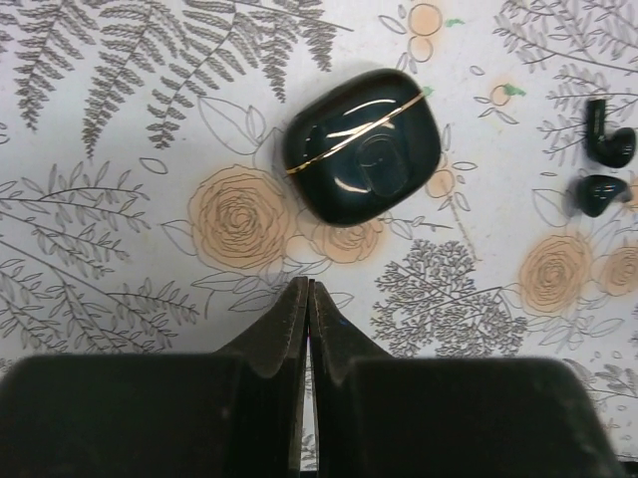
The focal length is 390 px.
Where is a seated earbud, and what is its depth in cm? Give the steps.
Position in the image: (596, 191)
Edge pixels: (592, 175), (607, 206)
Size in pixels = sqrt((607 - 592)**2 + (206 - 175)**2) = 34 px
True size ~ 1.4 cm
Depth = focal length * true size / size in pixels = 390 * 1.4 / 34 = 16.1 cm
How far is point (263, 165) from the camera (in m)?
0.142
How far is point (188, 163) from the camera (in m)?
0.136
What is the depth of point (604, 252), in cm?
18.6
